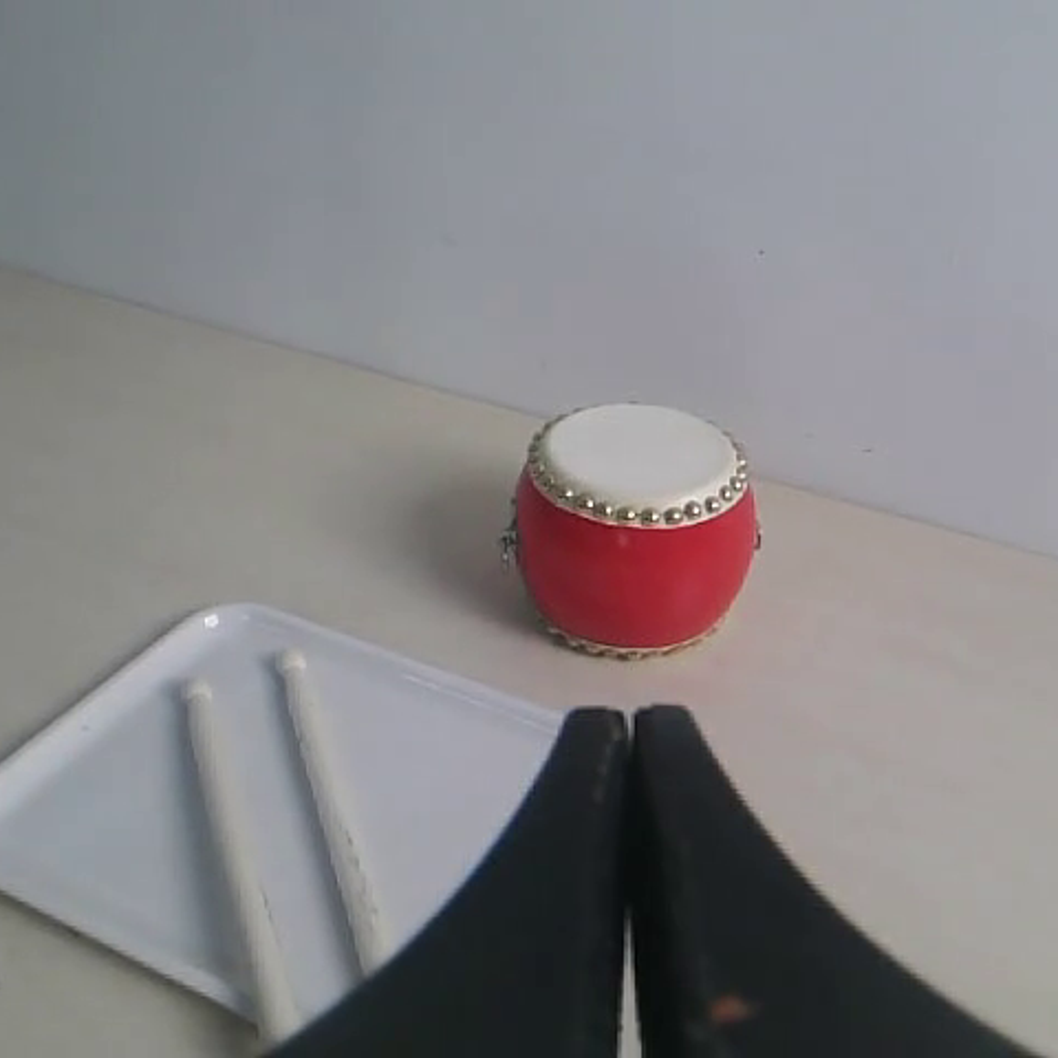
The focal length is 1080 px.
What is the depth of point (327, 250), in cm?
81.6
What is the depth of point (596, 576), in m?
0.550
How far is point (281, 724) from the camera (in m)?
0.535
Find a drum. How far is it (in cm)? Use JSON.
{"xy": [638, 532], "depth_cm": 53.5}
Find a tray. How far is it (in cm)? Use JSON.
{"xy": [73, 805], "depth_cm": 48.7}
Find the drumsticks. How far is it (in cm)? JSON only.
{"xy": [329, 810], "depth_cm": 48.9}
